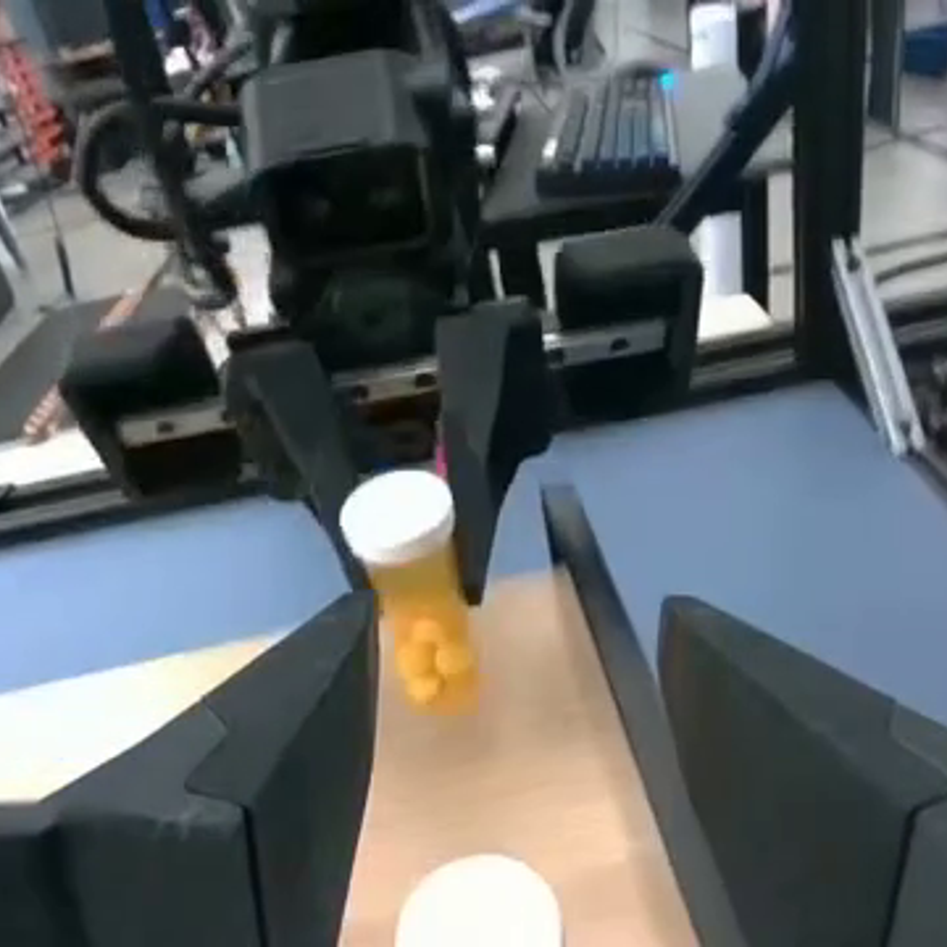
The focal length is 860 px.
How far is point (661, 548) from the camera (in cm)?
52.2
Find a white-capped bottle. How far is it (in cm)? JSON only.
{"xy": [477, 903], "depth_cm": 13.7}
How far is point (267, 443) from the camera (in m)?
0.233
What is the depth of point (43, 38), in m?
4.385
